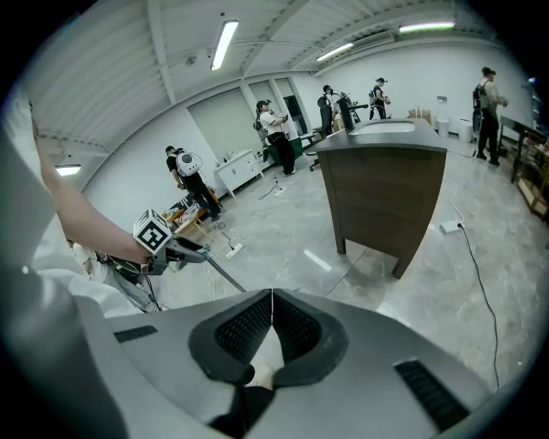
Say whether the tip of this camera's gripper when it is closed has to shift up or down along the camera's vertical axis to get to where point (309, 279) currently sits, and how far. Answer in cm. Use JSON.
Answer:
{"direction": "down", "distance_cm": 33.0}

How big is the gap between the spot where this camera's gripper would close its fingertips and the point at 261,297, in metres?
0.01

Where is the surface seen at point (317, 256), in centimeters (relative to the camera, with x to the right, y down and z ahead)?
(33.4, 24.9, 96.3)

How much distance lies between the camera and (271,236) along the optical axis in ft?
4.51

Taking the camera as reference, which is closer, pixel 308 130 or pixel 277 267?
pixel 277 267

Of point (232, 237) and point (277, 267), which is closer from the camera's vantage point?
point (277, 267)

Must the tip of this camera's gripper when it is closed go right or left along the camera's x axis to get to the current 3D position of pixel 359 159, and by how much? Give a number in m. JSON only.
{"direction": "right", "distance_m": 0.312}

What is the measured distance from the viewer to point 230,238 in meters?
1.69

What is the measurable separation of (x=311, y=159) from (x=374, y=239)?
2.84 m

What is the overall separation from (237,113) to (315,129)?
2646 mm

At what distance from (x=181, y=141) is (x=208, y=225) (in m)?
2.10

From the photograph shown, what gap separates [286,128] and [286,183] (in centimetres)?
280.1

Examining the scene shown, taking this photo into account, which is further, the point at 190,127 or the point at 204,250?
the point at 190,127

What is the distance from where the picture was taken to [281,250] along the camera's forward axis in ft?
3.83

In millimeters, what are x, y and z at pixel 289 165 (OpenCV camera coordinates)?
(296, -1194, 2451)

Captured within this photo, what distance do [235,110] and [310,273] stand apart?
4066 mm

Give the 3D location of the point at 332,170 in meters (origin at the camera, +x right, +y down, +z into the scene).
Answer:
(0.248, -0.235, 0.508)

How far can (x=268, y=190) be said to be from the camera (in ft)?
7.82

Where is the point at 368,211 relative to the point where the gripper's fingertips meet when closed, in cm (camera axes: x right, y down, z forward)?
(42.4, -11.3, 39.7)

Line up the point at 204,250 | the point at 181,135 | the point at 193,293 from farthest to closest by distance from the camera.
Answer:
the point at 181,135
the point at 193,293
the point at 204,250

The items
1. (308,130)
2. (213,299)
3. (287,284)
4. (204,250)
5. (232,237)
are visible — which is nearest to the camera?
(204,250)

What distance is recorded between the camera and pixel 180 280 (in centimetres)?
146.1

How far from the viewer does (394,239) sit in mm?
473

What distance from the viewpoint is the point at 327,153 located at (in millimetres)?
468

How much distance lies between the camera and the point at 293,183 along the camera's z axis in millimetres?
2158

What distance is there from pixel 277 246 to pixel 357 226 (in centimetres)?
76.5

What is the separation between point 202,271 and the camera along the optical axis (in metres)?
1.42
